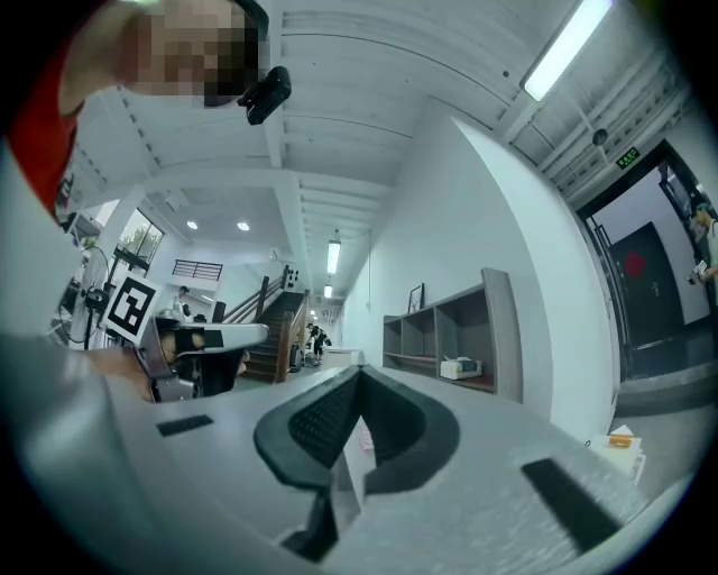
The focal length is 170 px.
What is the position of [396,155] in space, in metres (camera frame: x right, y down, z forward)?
(0.377, -1.316, 1.472)

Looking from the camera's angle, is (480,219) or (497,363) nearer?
(497,363)

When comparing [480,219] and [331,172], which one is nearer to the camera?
[480,219]

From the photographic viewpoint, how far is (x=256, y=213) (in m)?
2.587

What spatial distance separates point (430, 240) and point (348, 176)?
1.190m

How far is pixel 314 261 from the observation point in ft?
12.246

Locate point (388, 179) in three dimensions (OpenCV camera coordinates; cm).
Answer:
(31.9, -115.6, 168.0)

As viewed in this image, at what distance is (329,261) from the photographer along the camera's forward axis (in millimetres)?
3011

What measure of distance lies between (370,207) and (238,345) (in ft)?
7.879

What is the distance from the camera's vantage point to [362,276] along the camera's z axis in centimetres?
287.7

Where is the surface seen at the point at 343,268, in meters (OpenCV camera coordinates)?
(-0.370, -0.349, 3.901)

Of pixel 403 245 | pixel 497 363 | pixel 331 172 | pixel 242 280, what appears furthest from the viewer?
pixel 242 280

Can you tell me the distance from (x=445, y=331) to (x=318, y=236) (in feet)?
9.022

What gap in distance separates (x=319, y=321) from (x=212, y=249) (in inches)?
139.45

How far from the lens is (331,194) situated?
6.770ft

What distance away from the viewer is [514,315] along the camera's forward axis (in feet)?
1.296

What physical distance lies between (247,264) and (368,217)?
10.794ft

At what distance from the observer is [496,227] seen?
50.0cm

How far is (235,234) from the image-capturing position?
306.2 cm

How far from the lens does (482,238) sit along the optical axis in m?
0.566

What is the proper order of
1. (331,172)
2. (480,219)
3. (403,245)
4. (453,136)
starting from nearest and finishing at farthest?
(480,219) → (453,136) → (403,245) → (331,172)

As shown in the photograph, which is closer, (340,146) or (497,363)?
(497,363)

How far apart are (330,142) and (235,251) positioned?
3.648 metres
